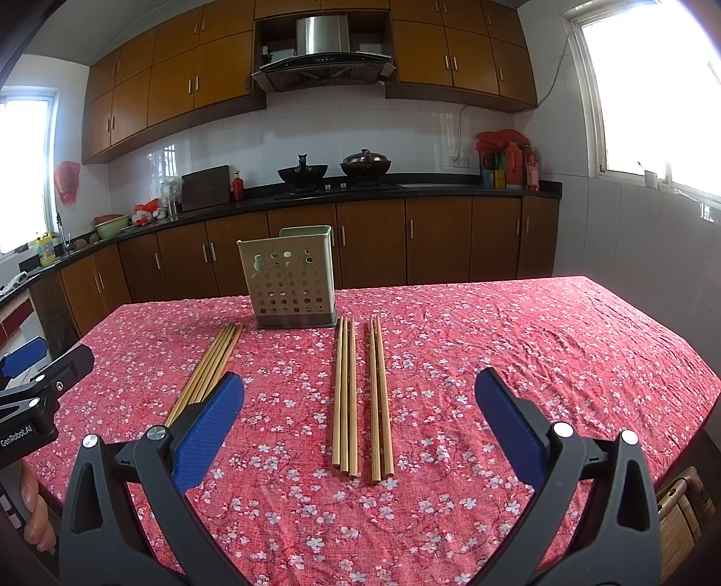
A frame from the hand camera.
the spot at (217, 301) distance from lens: 0.52m.
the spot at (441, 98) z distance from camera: 1.61m.
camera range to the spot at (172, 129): 1.46m.
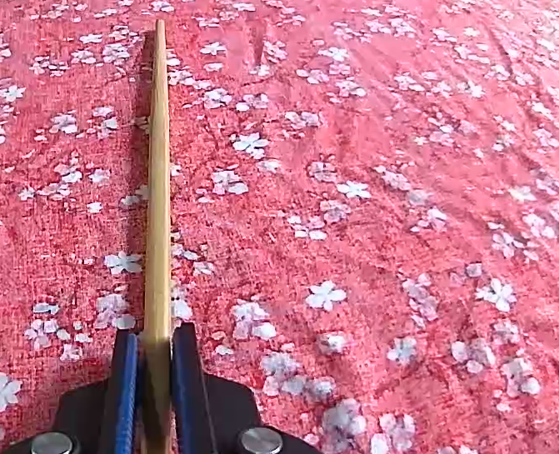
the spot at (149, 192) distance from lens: 0.16m.
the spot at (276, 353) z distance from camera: 0.13m.
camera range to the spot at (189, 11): 0.24m.
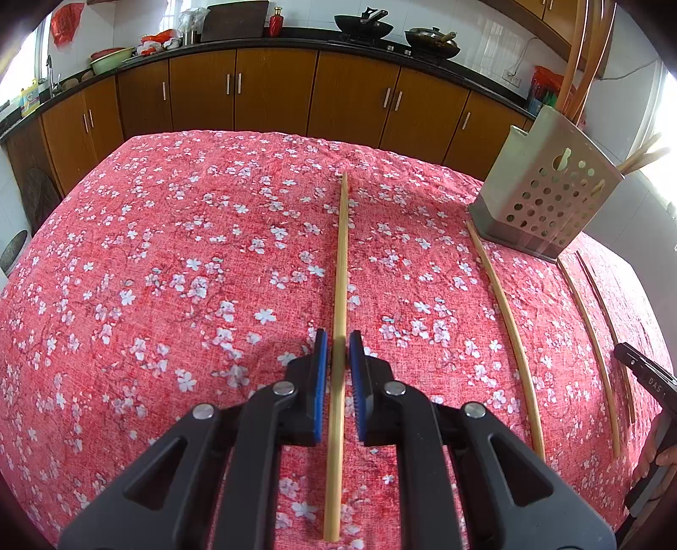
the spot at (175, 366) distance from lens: 0.10m.
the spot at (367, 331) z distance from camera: 0.14m.
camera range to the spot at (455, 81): 0.89m.
